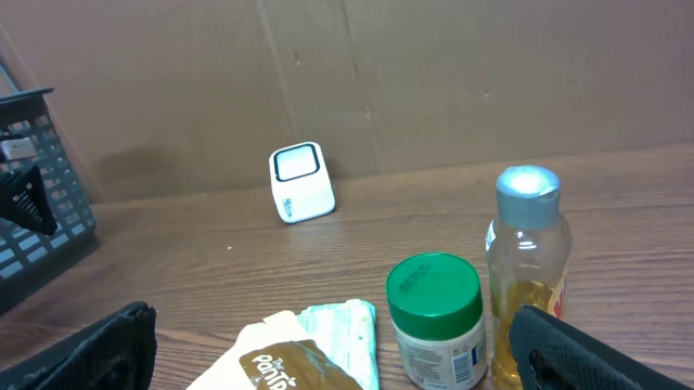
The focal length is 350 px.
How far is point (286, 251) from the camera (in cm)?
48.4
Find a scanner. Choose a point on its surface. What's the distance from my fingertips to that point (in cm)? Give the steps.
Where the fingertips would meet: pixel (343, 322), depth: about 9.5 cm
Scanner: pixel (300, 182), depth: about 53.7 cm
Forward = object depth - fingertip depth = 53.7 - 9.5 = 44.2 cm
Right of the fingertips: about -6.5 cm
Down from the fingertips: about -5.1 cm
Distance = sqrt(forward^2 + right^2 + down^2) = sqrt(44.2^2 + (-6.5)^2 + (-5.1)^2) = 45.0 cm
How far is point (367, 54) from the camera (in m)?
0.56
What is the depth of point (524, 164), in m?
0.55
